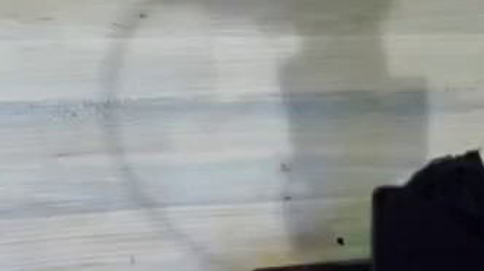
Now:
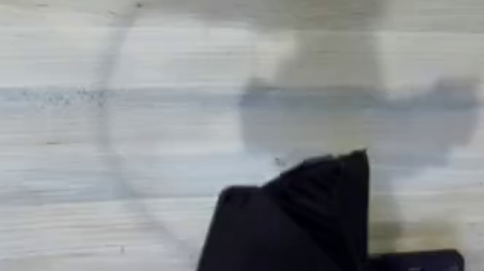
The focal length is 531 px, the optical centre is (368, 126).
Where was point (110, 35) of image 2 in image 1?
[113, 47]
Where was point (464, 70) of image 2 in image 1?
[468, 71]
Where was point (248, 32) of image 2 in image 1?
[252, 39]
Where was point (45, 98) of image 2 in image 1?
[52, 111]
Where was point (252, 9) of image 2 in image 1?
[256, 16]
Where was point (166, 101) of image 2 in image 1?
[172, 110]
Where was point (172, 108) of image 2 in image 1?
[178, 117]
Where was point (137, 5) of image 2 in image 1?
[140, 15]
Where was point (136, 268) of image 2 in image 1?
out of view
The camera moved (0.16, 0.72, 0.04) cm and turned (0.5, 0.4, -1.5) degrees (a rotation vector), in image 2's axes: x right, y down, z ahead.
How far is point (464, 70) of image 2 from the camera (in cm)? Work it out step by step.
Match in image 1: (468, 71)
Lens distortion: small
Corrected for the turn = (468, 71) rotated by (-0.5, -0.4, 1.5) degrees = (465, 78)
Disparity in y = 78 − 70 = 8 px, too small to triangulate
Depth by eye ≈ 45.8 cm
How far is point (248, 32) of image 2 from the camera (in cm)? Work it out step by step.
Match in image 1: (252, 39)
Lens distortion: small
Corrected for the turn = (252, 39) rotated by (-0.5, -0.4, 1.5) degrees = (251, 41)
Disparity in y = 41 − 32 = 9 px, too small to triangulate
Depth by eye ≈ 42.1 cm
